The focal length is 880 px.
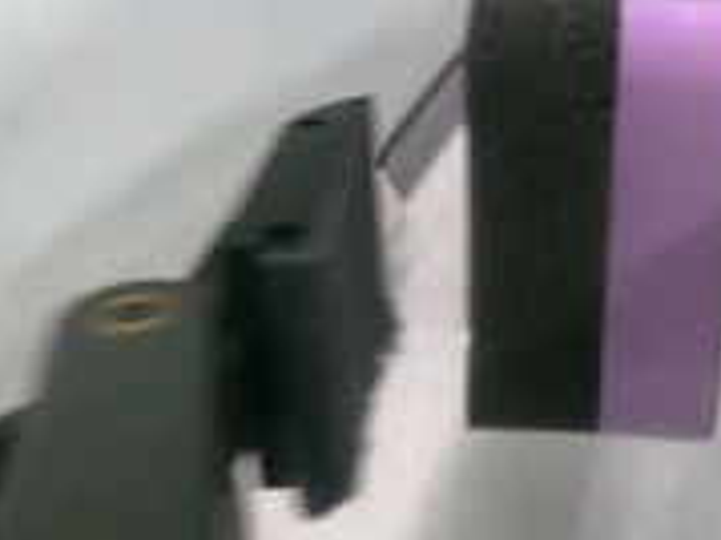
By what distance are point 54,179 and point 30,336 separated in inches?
1.08

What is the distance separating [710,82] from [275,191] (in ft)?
0.161

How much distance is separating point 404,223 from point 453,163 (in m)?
0.033

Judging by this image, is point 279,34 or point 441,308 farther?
point 441,308

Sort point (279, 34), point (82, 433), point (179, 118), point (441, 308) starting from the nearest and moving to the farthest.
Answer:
point (82, 433) → point (179, 118) → point (279, 34) → point (441, 308)

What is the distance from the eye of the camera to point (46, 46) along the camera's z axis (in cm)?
16.2

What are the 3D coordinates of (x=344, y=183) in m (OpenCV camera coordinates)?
(-0.001, -0.010, 0.098)

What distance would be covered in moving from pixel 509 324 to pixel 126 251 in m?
0.094

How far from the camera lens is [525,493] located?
0.218m

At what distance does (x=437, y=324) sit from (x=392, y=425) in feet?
0.110

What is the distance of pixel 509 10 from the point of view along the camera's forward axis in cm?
9.4

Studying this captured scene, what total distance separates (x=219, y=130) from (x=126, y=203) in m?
0.028

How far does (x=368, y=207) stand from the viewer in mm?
108

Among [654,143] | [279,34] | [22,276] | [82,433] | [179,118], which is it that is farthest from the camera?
[279,34]

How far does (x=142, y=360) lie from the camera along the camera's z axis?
0.254 feet

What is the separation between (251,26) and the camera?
20.0 cm

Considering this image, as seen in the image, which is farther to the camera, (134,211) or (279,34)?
(279,34)

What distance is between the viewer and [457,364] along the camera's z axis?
23.7 cm

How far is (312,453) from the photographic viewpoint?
9.2cm

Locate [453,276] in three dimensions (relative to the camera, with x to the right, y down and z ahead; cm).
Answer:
(2.7, 0.2, 25.3)

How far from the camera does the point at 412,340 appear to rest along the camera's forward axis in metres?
0.239

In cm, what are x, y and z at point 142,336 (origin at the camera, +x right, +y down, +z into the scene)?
(-1.8, 0.6, 8.1)
